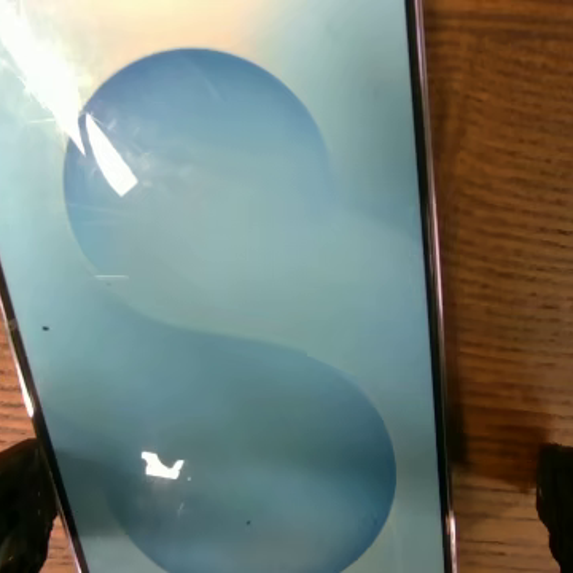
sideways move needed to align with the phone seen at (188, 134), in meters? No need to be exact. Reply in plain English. Roughly 0.02 m left.
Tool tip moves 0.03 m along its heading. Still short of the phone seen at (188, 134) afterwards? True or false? False.
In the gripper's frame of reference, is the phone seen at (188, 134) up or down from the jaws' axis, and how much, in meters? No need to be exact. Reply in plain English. Shift 0.06 m up to line up.
